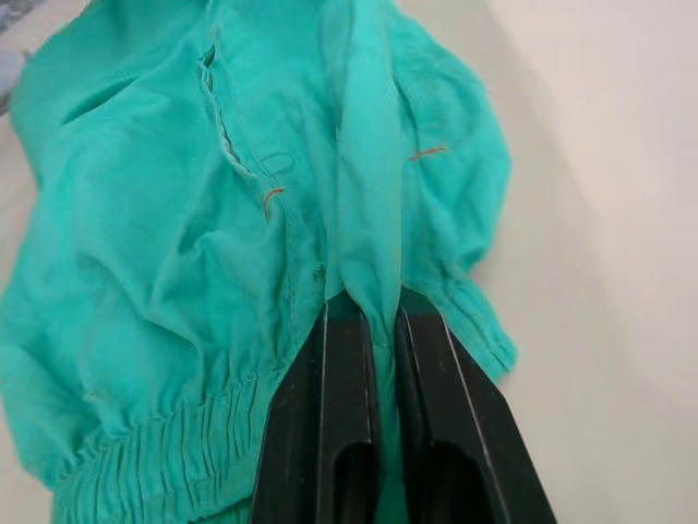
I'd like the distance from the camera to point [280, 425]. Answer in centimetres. ~6.2 centimetres.
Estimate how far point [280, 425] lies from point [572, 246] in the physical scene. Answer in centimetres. ~9.9 centimetres.
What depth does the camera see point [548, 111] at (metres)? ~0.148 metres.
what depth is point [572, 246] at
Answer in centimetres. ~12.1 centimetres.
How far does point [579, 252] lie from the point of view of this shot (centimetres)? ~11.9 centimetres.
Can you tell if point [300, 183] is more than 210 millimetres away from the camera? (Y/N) N.
